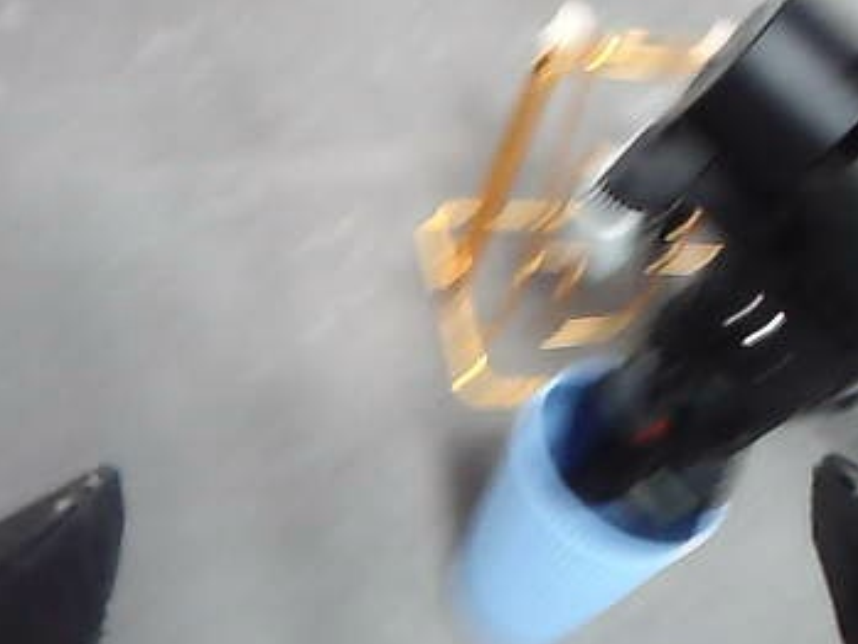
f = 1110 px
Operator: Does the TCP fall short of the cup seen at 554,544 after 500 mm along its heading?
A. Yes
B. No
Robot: B. No
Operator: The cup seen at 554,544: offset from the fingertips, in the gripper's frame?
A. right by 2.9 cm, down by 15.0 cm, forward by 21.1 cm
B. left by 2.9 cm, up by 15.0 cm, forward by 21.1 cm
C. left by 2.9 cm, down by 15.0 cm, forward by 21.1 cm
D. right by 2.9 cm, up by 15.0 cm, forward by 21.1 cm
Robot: A. right by 2.9 cm, down by 15.0 cm, forward by 21.1 cm
